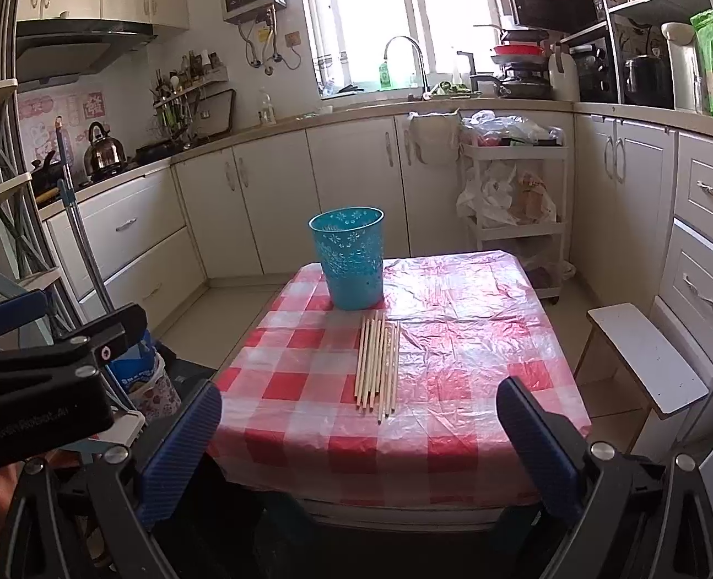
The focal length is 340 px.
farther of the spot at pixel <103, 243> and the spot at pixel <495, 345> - the spot at pixel <103, 243>
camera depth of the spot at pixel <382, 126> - 1240 mm
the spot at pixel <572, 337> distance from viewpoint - 1001 mm
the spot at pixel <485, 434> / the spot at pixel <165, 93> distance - 2341 mm
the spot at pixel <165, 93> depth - 1630 mm
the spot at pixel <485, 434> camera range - 332 mm
